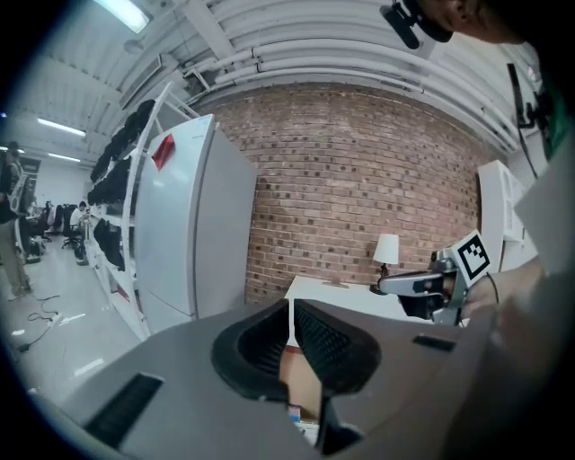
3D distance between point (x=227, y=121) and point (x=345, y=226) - 1.51 m
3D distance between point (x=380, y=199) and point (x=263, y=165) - 0.92 m
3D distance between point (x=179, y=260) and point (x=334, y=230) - 0.89 m
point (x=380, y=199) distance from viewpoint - 0.85 m
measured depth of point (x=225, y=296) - 0.71 m
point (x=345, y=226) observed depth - 0.91 m
